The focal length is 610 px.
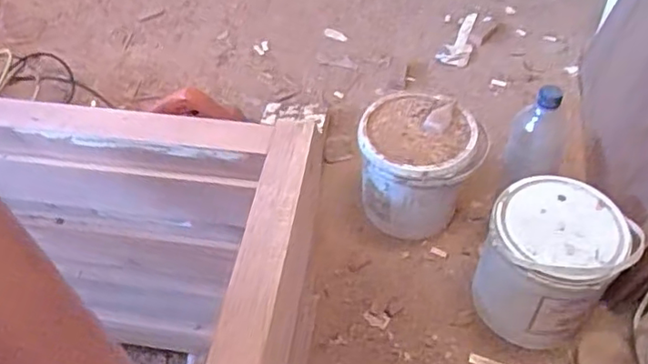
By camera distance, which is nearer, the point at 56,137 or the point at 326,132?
the point at 56,137

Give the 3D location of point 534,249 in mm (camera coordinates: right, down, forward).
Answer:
(289, 93, 860)

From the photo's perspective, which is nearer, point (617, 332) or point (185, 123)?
point (185, 123)

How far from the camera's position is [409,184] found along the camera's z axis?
989mm

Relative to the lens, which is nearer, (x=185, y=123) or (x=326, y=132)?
(x=185, y=123)

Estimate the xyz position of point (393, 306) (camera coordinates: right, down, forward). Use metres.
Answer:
(0.113, 0.203, 1.021)

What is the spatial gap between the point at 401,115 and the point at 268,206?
1.923 ft

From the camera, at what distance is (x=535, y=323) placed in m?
0.941

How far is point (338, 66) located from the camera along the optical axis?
4.875 ft

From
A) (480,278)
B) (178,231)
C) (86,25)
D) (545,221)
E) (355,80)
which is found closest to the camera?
(178,231)

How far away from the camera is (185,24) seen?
1692mm

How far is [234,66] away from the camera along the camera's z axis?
5.027ft

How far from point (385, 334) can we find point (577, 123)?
699 mm

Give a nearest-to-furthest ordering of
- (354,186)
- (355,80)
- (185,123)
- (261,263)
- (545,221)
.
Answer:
(261,263) → (185,123) → (545,221) → (354,186) → (355,80)

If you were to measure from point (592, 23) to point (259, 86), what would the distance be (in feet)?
2.758

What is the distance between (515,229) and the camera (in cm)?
89.1

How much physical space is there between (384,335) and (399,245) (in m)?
0.178

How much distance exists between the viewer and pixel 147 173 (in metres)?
0.575

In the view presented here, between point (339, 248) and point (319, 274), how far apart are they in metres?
0.063

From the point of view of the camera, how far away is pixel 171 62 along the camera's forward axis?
4.679ft

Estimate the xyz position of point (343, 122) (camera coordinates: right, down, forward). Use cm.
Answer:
(4.1, -13.0, 133.1)

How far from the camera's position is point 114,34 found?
160.4 centimetres

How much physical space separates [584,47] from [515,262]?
876mm
